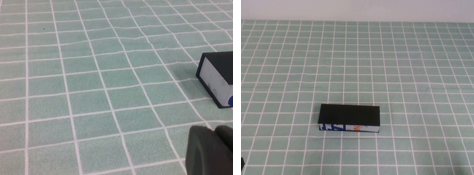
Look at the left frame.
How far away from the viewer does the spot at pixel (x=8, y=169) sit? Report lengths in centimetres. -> I'd say 25.4 centimetres.
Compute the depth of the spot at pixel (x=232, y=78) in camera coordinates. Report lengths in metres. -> Approximately 0.321 metres.
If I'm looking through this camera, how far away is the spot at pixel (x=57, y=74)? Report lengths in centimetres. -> Close to 37.5 centimetres.
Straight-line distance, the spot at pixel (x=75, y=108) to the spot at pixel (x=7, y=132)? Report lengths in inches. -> About 3.2 inches, straight-line.
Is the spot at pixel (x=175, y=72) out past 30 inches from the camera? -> No.
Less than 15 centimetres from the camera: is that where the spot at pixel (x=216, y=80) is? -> No.
